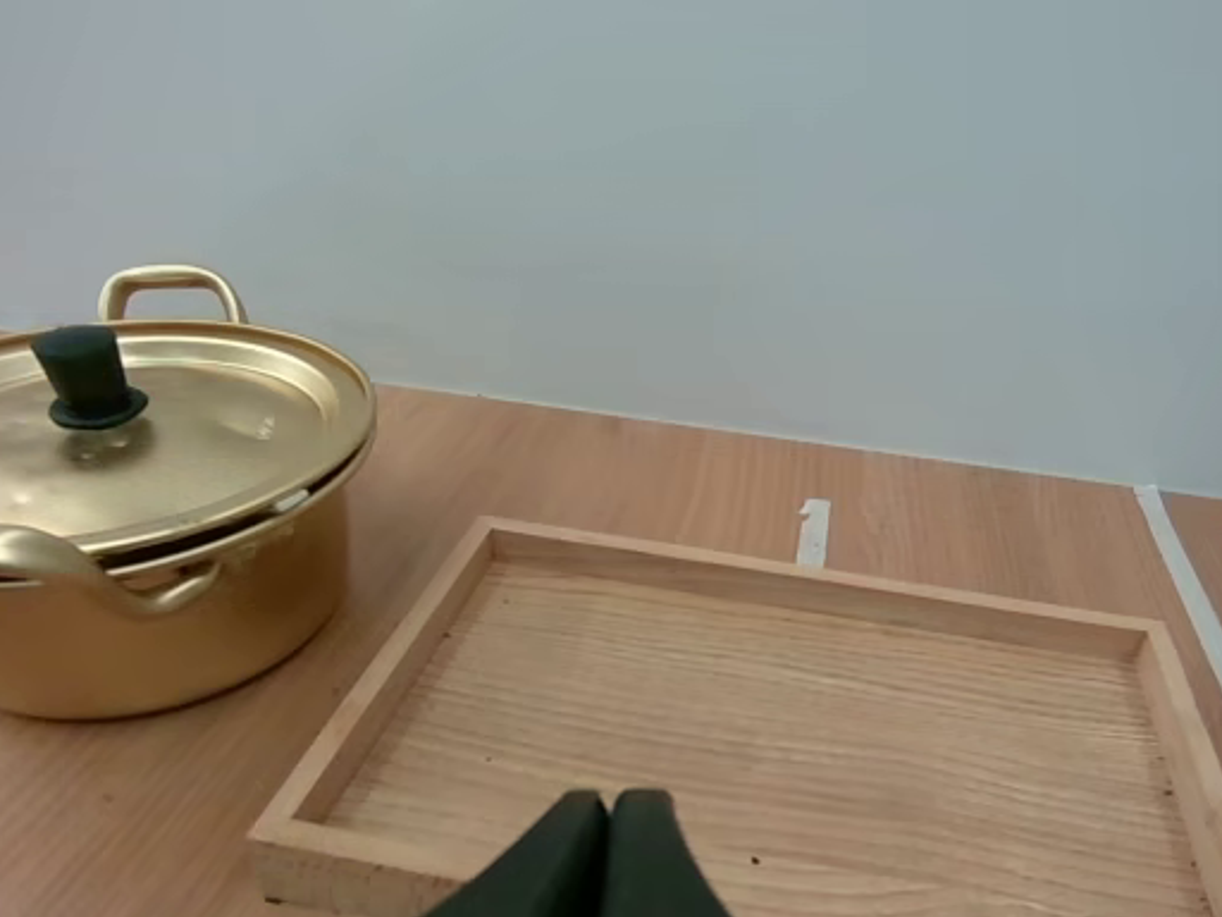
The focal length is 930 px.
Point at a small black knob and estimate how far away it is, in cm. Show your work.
Location: (79, 357)
Endpoints: (76, 328), (105, 429)
Apparent span = √((105 − 76)² + (429 − 328)²) = 105 px
True span ≈ 3.1 cm
Distance from the camera = focal length × true span ÷ apparent span = 930 × 3.1 ÷ 105 = 27.5 cm
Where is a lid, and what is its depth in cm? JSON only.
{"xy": [122, 435], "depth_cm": 28.8}
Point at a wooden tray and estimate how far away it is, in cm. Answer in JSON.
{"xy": [955, 798], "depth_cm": 28.0}
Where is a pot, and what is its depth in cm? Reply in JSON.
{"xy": [149, 536], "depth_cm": 24.3}
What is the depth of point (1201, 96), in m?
0.369
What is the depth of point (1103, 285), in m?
0.417
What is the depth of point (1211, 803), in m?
0.266
